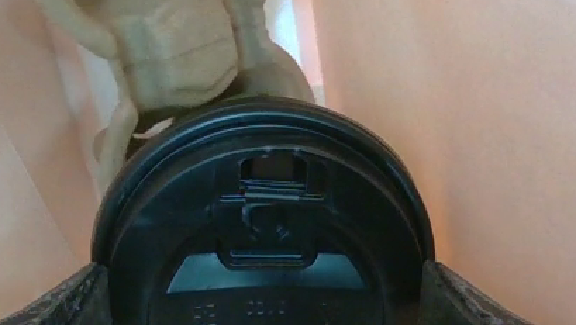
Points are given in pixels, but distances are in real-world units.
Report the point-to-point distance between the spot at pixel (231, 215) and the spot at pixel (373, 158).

Measured point to point, the spot at pixel (231, 215) and the spot at pixel (373, 158) are 3.6 centimetres apart.

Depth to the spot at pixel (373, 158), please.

From where the picture was taken, the spot at pixel (373, 158) is about 14.3 centimetres away.

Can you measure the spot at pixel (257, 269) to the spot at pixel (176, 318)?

As the crow flies, the spot at pixel (257, 269) to the spot at pixel (176, 318) is 2.3 centimetres.

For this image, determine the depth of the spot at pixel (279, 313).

In this image, the depth of the spot at pixel (279, 313) is roughly 14.6 centimetres.

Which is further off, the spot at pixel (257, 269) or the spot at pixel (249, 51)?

As for the spot at pixel (257, 269) and the spot at pixel (249, 51), the farther away is the spot at pixel (249, 51).

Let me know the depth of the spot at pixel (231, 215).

The range from the camera to the spot at pixel (231, 215) is 14.1 centimetres.

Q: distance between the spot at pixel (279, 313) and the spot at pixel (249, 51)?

The direct distance between the spot at pixel (279, 313) and the spot at pixel (249, 51) works out to 7.8 centimetres.

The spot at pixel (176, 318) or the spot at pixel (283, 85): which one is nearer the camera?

In this photo, of the spot at pixel (176, 318) and the spot at pixel (283, 85), the one closer to the camera is the spot at pixel (176, 318).

